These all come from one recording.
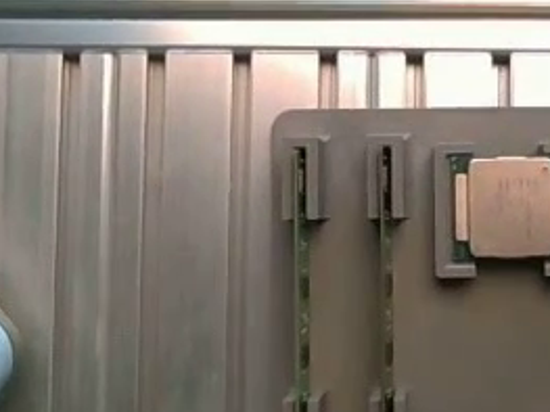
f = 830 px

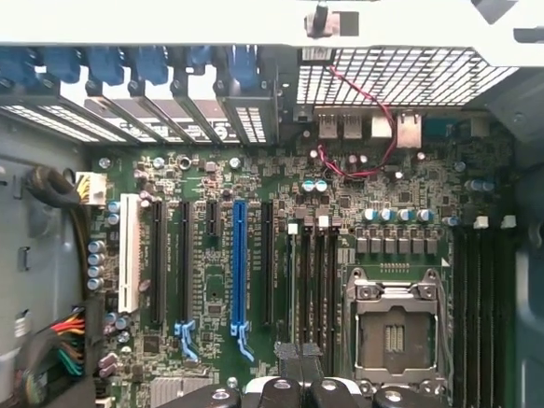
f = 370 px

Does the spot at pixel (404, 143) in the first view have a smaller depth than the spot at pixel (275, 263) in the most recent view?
nope
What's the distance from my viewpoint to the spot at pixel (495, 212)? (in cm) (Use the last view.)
around 27.3 centimeters
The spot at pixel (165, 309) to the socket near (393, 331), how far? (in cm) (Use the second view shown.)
around 17.2 centimeters
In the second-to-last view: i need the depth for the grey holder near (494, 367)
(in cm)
around 35.7 centimeters
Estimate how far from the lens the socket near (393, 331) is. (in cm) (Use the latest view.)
around 26.9 centimeters
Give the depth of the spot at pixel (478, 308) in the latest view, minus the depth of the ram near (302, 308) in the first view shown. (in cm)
-8.7 centimeters
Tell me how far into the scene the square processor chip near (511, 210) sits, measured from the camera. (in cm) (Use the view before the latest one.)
around 34.2 centimeters
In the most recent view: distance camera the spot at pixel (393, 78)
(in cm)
around 19.7 centimeters
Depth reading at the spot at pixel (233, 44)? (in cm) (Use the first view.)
around 39.0 centimeters
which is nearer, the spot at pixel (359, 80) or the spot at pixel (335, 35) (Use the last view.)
the spot at pixel (335, 35)
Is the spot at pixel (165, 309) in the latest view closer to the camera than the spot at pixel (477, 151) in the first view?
yep
